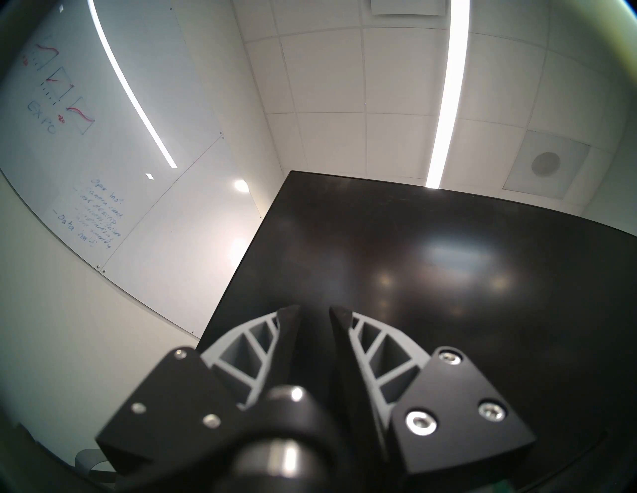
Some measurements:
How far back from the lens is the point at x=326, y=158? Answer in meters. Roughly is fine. Around 2.31 m.
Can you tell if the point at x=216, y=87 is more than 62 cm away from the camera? Yep.
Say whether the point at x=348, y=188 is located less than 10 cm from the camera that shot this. Nope.
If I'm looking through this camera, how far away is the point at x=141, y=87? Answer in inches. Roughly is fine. Around 41 in.
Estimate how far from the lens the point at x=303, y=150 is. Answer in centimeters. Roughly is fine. Around 233 cm.
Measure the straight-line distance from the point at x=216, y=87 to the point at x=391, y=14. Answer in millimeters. Around 1236 mm.
